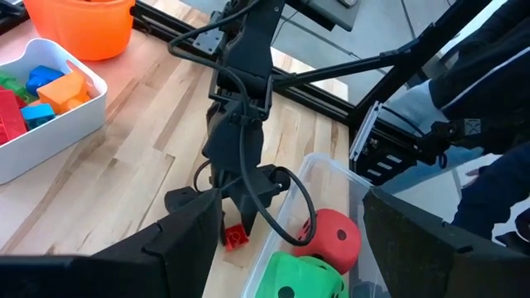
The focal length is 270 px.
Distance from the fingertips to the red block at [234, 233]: 13.3 in.
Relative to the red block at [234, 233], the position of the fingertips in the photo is higher.
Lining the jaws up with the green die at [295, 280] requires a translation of 0.8 in to the right and 6.9 in down.
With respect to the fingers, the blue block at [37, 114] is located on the left.
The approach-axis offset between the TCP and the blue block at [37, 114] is 9.9 in.
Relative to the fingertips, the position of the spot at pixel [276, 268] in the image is lower.
